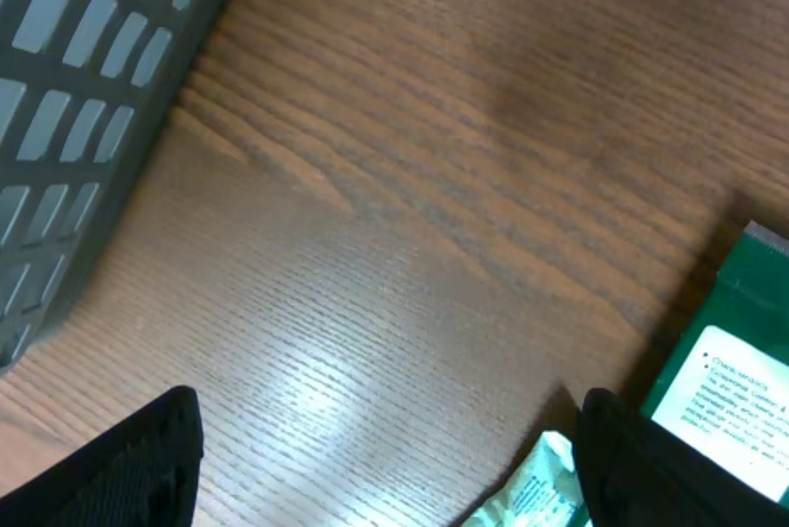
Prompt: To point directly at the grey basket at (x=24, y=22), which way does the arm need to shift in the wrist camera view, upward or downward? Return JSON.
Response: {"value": "up"}

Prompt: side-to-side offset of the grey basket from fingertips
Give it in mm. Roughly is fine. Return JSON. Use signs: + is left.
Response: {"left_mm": 102}

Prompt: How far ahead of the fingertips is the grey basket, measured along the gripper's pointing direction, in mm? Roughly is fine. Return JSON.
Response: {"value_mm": 94}

